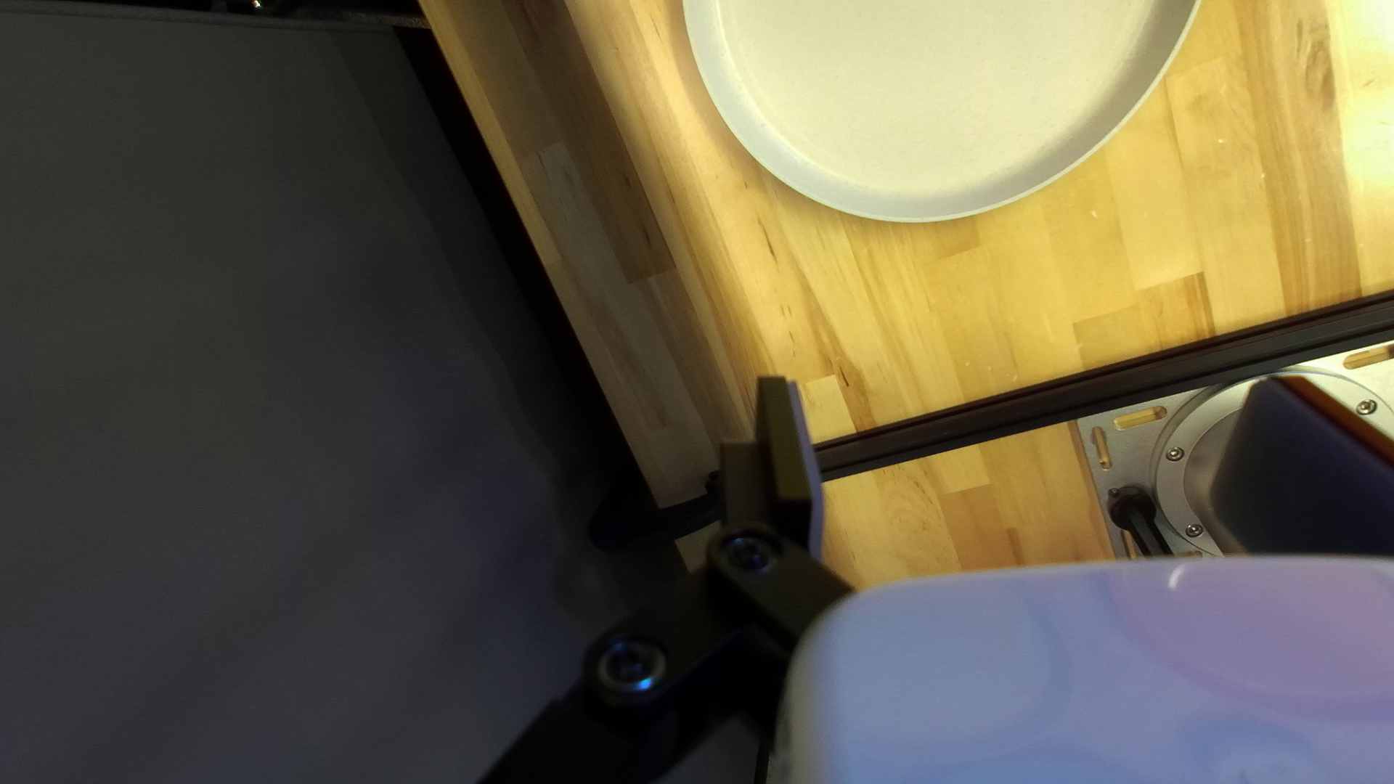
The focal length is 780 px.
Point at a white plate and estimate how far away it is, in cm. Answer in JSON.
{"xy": [928, 103], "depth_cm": 42.1}
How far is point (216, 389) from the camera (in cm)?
37.4
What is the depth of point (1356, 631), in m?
0.07
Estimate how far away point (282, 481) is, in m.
0.39
